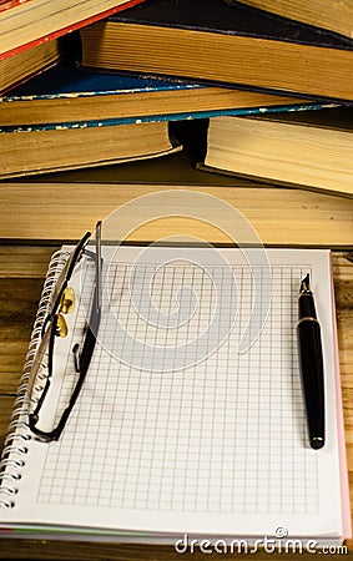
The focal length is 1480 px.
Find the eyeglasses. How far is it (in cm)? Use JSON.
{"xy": [60, 329], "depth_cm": 75.8}
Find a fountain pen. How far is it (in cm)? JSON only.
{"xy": [311, 364], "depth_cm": 72.9}
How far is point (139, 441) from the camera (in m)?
0.699
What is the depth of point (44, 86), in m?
0.777
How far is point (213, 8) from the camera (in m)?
0.770
